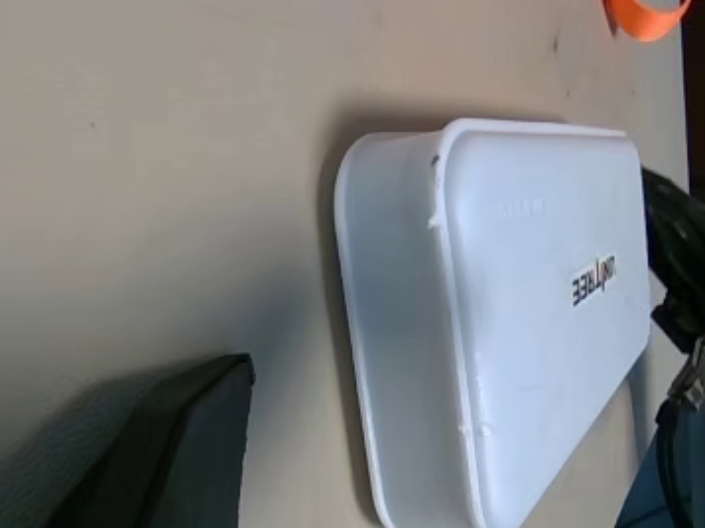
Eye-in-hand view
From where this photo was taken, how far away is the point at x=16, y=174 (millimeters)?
About 97 millimeters.
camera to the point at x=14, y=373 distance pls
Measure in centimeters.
About 9.5 centimeters.
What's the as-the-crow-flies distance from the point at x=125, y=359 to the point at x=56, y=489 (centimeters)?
About 2.0 centimeters.
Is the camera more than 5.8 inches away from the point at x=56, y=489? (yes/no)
No.
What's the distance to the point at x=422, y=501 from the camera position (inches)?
About 6.1 inches.
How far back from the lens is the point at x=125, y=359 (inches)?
About 4.3 inches.
